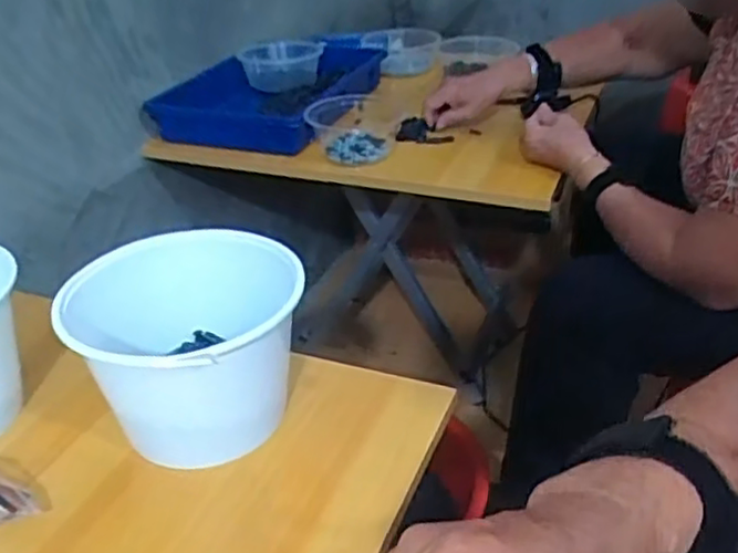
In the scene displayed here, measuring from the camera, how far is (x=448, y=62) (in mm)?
1198

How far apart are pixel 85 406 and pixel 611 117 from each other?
107.8 cm

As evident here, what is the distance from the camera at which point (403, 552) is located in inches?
8.71

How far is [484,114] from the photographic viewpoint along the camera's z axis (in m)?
1.007

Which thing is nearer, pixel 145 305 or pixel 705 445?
pixel 705 445

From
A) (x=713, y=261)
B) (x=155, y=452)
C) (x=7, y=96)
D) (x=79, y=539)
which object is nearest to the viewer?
(x=79, y=539)

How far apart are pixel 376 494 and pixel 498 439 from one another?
0.754 meters

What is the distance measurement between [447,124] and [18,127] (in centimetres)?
52.1

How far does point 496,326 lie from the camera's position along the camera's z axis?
142.5cm

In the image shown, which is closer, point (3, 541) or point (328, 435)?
point (3, 541)

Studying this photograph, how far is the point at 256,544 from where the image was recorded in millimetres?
473

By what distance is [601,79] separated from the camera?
3.270ft

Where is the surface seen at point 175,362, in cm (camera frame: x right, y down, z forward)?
(-11.6, 5.1, 45.1)

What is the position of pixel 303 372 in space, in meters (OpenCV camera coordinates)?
(-0.053, 0.078, 0.610)

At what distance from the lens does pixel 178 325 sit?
0.601 m

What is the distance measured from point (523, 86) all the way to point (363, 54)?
267 millimetres

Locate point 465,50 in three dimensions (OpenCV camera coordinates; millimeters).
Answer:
(154, -360, 1192)

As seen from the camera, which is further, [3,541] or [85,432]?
[85,432]

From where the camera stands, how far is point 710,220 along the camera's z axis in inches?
27.83

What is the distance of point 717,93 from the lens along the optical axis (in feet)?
2.471

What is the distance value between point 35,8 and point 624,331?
2.357 ft

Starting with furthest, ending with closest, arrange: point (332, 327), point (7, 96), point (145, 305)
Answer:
point (332, 327)
point (7, 96)
point (145, 305)

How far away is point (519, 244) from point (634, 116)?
0.337 m
